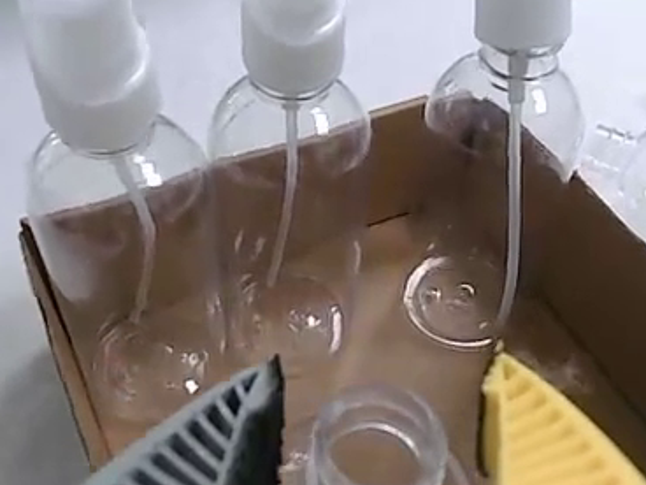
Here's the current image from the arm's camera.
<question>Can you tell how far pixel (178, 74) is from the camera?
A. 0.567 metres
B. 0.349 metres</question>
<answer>B</answer>
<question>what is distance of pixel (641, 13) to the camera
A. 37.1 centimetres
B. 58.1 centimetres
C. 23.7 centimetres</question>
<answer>A</answer>
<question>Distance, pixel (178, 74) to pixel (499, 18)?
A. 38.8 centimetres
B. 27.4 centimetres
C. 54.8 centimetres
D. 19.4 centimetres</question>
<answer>D</answer>
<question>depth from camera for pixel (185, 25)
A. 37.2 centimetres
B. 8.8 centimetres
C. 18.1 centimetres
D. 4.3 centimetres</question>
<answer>A</answer>
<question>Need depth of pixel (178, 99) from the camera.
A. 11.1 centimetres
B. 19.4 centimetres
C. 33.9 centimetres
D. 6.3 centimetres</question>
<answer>C</answer>
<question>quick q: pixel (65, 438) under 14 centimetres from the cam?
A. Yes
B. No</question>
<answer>B</answer>
